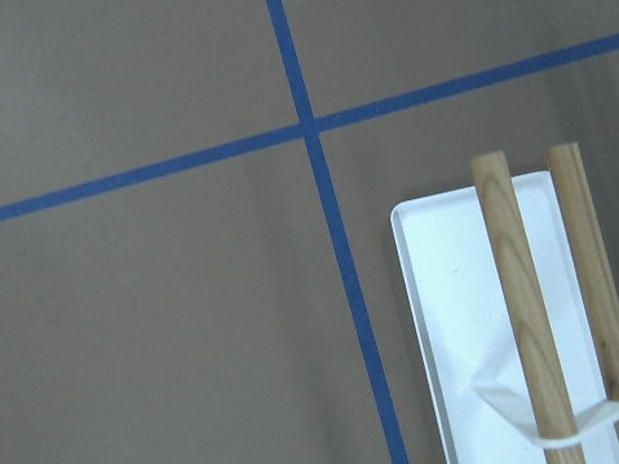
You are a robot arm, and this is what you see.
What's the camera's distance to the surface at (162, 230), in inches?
15.6 inches.

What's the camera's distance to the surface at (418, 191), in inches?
15.1 inches.

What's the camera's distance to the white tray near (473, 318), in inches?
14.7 inches.

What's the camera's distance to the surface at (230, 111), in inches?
15.6 inches.

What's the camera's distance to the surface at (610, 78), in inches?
14.9 inches.

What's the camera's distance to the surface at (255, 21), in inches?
15.7 inches.

